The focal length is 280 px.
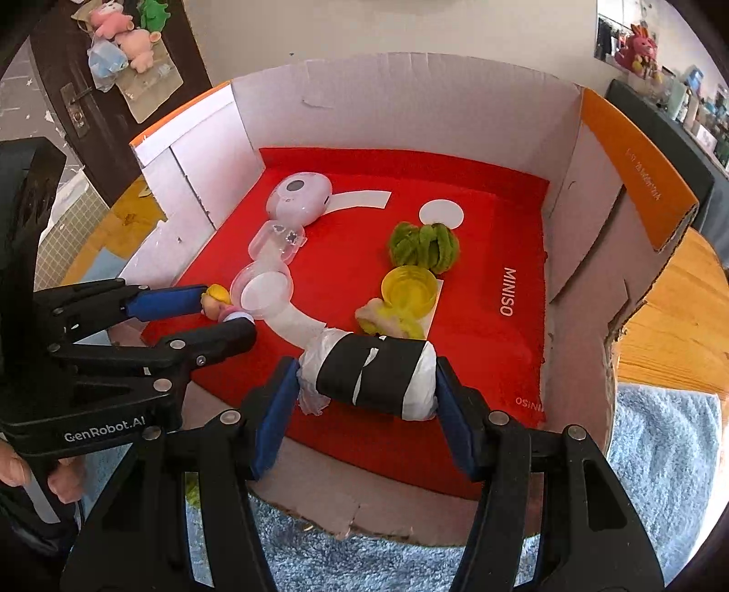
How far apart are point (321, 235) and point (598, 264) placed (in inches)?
6.81

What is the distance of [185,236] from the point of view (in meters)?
0.197

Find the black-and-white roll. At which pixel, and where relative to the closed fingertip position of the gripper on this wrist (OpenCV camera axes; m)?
(374,373), offset (0.004, -0.005, -0.024)

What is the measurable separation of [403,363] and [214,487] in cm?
8.0

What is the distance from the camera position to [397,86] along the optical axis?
6.13 inches

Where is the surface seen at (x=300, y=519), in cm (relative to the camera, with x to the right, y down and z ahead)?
(-1.9, 6.8, 6.2)

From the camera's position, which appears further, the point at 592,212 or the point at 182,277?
the point at 182,277

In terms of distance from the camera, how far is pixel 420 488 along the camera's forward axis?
0.094 metres

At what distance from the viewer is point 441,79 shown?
14.0cm

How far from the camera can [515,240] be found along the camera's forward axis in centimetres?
16.9

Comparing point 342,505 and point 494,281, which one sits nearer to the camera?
point 342,505

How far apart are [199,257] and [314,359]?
0.158 meters

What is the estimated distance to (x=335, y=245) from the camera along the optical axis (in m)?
0.189

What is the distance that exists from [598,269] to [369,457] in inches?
5.32

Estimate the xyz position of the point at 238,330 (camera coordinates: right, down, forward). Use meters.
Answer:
(-0.061, 0.019, 0.129)

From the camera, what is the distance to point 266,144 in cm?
23.1

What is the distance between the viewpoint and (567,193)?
142mm

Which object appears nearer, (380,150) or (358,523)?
(358,523)
